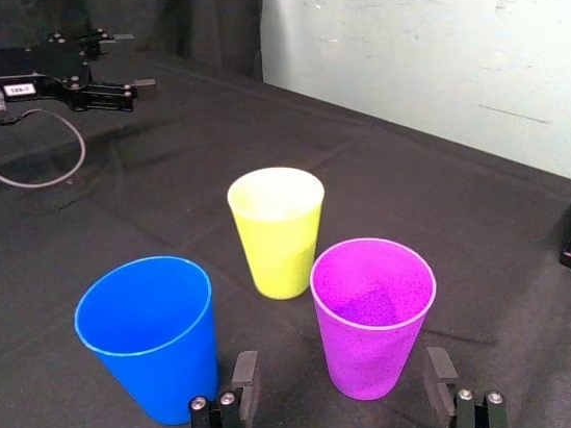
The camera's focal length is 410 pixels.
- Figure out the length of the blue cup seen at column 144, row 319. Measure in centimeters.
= 9.0
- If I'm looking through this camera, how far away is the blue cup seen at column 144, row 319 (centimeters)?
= 23.8
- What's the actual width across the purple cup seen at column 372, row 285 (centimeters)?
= 5.9
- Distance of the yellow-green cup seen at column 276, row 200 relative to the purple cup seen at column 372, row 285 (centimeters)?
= 10.2
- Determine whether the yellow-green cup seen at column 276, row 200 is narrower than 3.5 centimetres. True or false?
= false
